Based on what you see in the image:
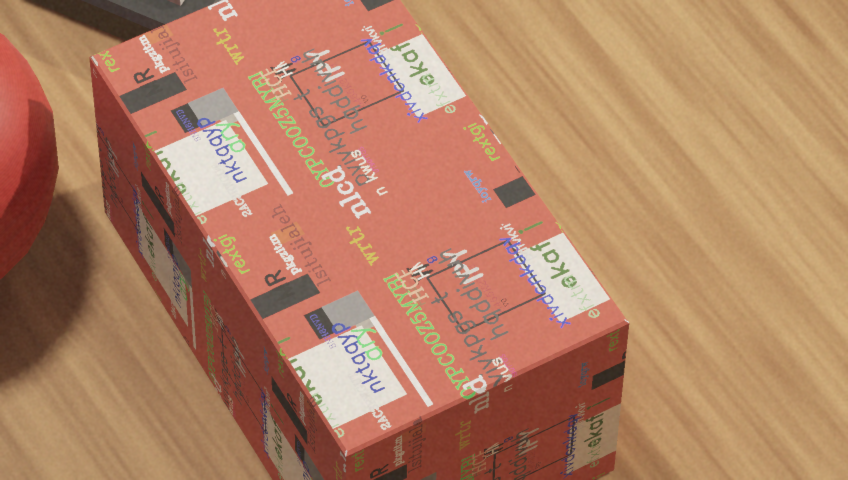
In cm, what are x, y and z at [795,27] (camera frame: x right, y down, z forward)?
(10.3, -5.9, 103.9)

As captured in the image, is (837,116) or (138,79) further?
(837,116)

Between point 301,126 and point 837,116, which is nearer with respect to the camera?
point 301,126

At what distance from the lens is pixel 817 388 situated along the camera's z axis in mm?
971

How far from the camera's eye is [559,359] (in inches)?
35.24

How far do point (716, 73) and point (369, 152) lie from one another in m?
0.141

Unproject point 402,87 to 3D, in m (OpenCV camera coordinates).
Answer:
(-0.005, -0.038, 0.938)

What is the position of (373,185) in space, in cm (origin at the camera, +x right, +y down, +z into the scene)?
(-1.2, -1.3, 92.1)

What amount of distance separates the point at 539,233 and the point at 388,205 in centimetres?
3.8

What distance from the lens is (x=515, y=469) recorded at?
92.6 cm

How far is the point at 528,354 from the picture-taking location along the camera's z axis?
2.930 ft

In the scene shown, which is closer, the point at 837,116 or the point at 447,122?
the point at 447,122

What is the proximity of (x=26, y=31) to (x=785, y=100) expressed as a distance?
0.210 m

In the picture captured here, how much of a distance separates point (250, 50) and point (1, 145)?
0.067m

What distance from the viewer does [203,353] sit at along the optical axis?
37.93 inches

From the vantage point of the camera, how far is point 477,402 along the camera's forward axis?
89.0 cm

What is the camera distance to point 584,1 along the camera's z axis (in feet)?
3.422

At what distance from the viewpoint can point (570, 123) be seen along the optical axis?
1.019 m

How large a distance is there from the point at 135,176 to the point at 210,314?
0.137ft

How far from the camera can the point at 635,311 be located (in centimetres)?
98.4
